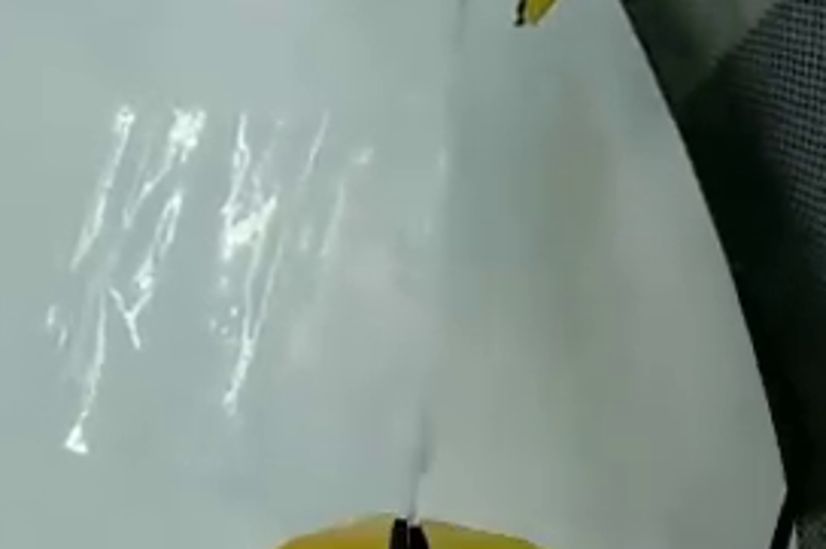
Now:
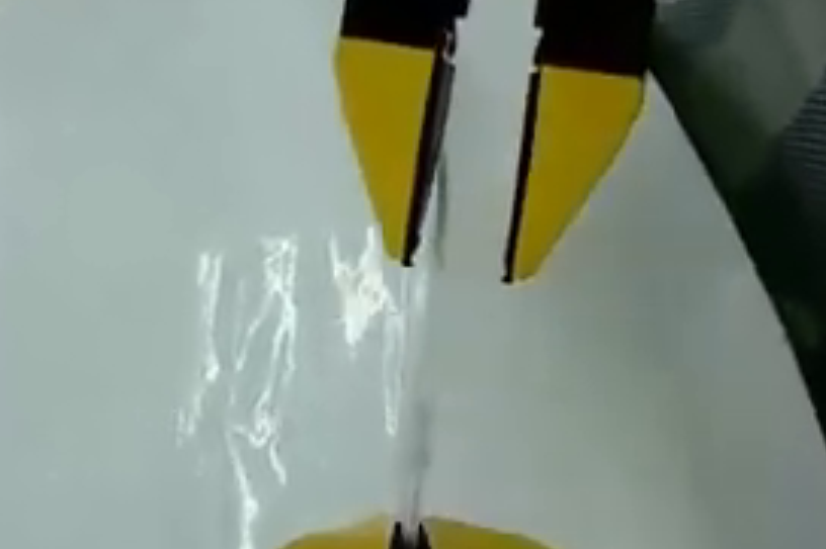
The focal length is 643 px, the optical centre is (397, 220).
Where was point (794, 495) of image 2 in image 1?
[720, 409]
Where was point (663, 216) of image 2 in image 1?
[612, 121]
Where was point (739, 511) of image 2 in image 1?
[666, 417]
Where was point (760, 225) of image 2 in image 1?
[704, 146]
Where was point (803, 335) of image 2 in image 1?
[737, 257]
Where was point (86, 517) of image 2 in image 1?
[6, 388]
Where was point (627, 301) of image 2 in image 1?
[569, 198]
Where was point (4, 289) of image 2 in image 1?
out of view
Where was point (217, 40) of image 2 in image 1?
out of view
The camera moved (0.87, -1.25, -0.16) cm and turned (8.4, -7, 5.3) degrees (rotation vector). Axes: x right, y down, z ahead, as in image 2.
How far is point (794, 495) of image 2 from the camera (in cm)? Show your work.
Match in image 1: (720, 409)
Lens distortion: too large to triangulate
Depth ≈ 17.9 cm
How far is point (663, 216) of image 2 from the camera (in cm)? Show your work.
Match in image 1: (612, 121)
Lens distortion: too large to triangulate
Depth ≈ 25.1 cm
